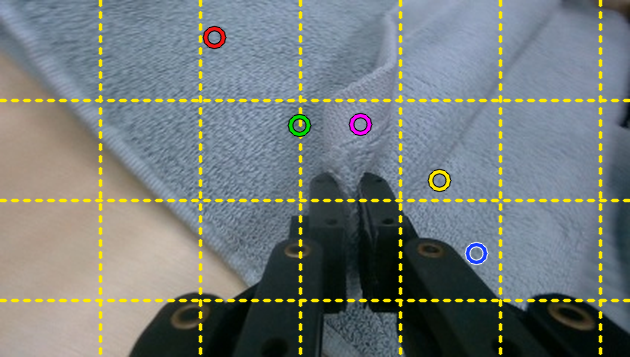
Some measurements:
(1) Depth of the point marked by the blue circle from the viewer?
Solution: 5.5 inches
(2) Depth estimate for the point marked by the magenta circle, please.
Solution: 4.7 inches
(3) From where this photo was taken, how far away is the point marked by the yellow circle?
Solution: 6.5 inches
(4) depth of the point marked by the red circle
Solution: 6.5 inches
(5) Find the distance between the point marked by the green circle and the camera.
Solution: 5.9 inches
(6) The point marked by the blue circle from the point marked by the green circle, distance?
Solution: 3.8 inches
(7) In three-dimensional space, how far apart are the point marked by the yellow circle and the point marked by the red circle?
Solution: 5.4 inches
